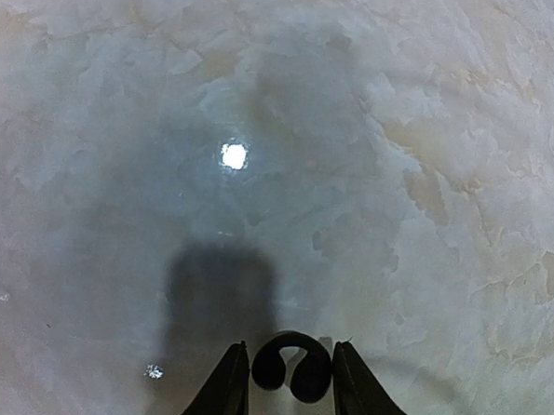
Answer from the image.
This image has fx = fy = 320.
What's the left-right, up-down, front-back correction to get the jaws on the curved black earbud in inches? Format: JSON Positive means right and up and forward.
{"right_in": 0.3, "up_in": -0.3, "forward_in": -0.2}
